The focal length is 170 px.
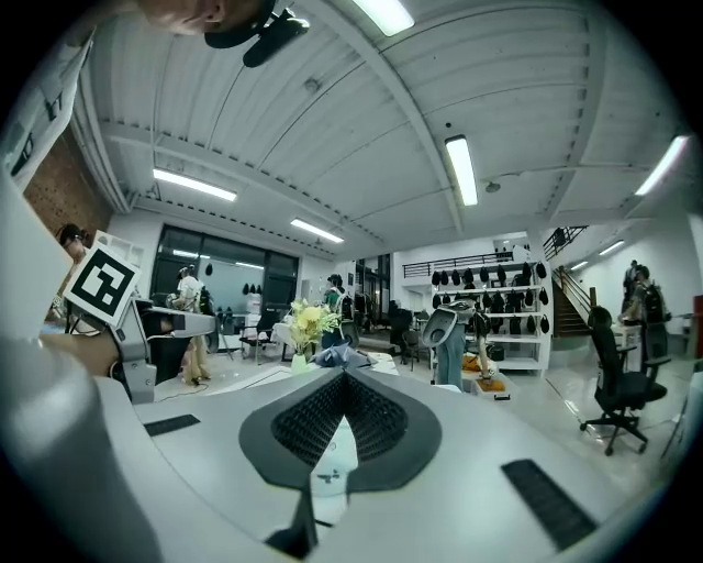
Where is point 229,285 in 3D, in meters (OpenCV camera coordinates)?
(-2.660, -0.012, 3.291)

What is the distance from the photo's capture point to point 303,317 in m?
0.580

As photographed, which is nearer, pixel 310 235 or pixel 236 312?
pixel 236 312

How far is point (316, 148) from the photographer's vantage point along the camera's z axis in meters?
1.572

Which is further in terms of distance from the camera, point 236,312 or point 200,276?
point 236,312

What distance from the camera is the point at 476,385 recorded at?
1.389 m

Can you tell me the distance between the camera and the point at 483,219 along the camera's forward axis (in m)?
2.611

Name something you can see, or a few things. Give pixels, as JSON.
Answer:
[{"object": "pouch", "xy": [327, 472]}]

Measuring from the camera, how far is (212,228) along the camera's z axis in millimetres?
2773

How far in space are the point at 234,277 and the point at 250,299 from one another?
28.57 inches

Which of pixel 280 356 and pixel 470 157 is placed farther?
pixel 280 356

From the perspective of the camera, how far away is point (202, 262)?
2.863 metres

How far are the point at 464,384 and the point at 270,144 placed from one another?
364.8 centimetres

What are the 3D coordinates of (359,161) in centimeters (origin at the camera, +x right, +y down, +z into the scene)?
(15.9, -153.2, 175.1)

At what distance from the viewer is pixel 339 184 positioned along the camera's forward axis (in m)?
2.190

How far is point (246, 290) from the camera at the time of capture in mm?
3589

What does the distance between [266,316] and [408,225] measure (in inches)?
135.76

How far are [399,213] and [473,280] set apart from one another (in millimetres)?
1801
